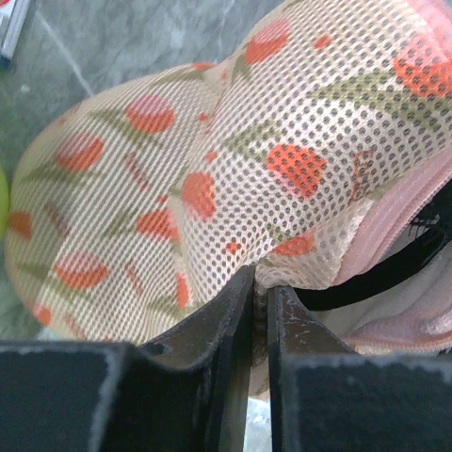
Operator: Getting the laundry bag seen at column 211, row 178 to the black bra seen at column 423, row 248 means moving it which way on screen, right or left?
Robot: right
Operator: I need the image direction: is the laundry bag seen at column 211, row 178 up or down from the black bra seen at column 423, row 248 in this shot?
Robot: up
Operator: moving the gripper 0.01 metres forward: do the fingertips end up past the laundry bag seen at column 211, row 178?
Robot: Nope
